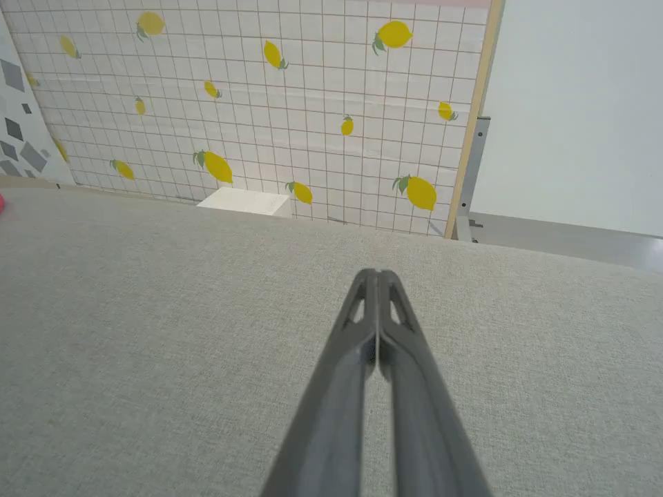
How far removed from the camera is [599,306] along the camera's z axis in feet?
1.03

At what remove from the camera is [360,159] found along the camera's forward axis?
89.1 centimetres

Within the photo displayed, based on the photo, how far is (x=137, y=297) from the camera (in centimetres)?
32.4

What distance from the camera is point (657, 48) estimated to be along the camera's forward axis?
709 mm

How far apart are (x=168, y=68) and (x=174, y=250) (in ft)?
2.44

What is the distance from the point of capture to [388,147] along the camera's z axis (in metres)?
0.85

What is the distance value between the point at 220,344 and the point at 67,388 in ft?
0.34

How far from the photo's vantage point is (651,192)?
87.4 cm

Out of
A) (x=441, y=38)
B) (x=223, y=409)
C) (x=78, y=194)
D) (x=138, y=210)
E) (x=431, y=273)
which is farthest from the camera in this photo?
(x=441, y=38)

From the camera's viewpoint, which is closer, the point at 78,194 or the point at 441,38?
the point at 78,194

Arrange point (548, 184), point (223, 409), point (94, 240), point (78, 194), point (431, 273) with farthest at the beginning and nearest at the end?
point (548, 184) → point (78, 194) → point (94, 240) → point (431, 273) → point (223, 409)

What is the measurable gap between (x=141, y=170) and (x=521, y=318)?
1.18m

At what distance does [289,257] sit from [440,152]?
1.948ft

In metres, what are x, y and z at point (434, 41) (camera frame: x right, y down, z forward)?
(0.218, -0.440, 0.700)

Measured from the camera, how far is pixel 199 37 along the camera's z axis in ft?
2.77

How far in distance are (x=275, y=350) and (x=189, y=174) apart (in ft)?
3.12

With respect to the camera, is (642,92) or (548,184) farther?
(548,184)

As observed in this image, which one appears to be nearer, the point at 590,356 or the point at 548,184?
the point at 590,356

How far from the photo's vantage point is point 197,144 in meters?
1.01

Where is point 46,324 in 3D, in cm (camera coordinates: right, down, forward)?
(-23.5, 6.3, 29.7)

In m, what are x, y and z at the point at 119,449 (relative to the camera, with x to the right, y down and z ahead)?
(-0.127, 0.121, 0.213)

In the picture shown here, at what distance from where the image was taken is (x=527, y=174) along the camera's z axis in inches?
37.54

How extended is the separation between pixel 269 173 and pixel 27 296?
0.73 meters
